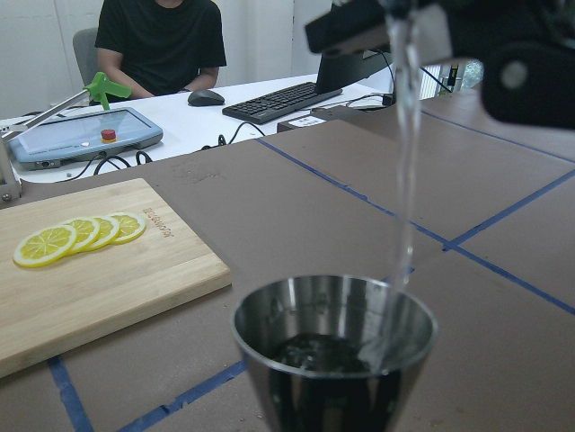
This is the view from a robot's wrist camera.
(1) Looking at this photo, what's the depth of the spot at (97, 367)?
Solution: ~316 mm
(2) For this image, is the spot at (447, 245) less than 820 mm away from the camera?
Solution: yes
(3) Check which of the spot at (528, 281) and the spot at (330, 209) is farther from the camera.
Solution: the spot at (330, 209)
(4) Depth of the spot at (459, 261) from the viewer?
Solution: ~453 mm
